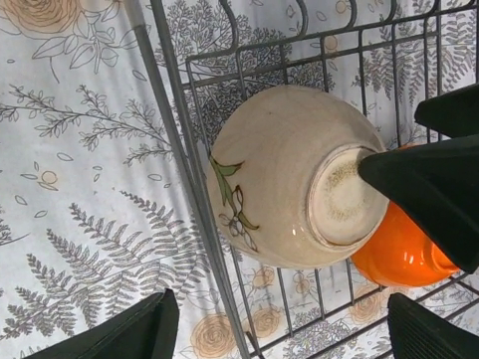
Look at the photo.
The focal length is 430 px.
Prompt: Set the gripper width for the beige bowl: how wide is it?
Response: About 3.4 in.

Prompt: Range to the beige bowl?
Response: About 8.8 in.

